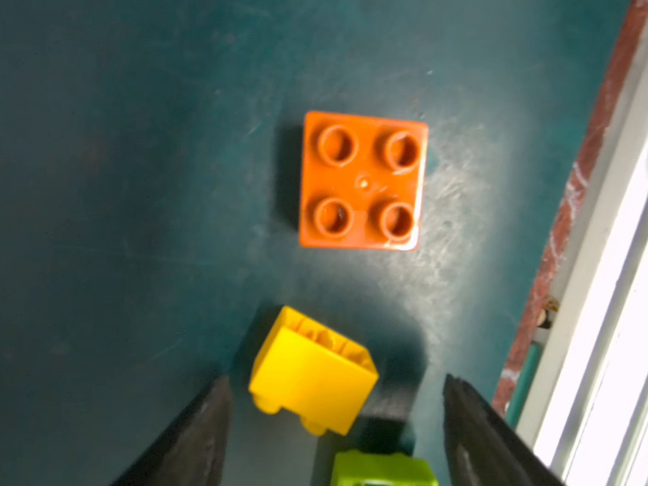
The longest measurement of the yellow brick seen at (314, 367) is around 3cm.
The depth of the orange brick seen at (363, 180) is 8cm.
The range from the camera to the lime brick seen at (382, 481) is 10cm.
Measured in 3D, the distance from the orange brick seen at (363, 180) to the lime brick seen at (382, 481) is 9cm.
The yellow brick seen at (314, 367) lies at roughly 9cm from the camera.
